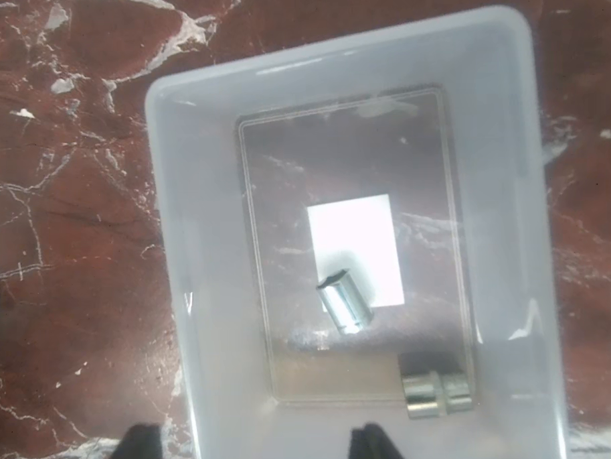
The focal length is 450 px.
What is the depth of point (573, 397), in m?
0.185
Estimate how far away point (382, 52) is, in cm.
13.3
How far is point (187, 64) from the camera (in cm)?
21.5
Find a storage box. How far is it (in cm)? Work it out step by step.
Pixel: (537, 211)
Endpoints: (178, 323), (554, 287)
Apparent size = √((554 - 178)² + (323 - 287)²) = 378 px
Real size ≈ 10.9 cm
Depth = focal length · real size / apparent size = 450 · 10.9 / 378 = 13.0 cm
